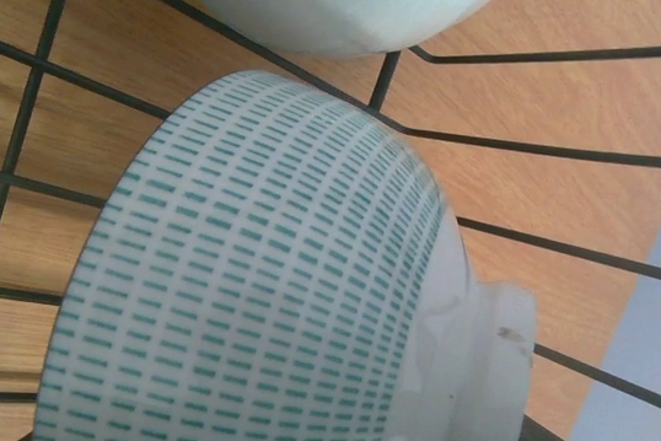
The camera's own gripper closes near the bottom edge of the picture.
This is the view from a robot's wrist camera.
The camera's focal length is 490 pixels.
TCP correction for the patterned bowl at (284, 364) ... Left: 1 millimeter, up: 30 millimeters.
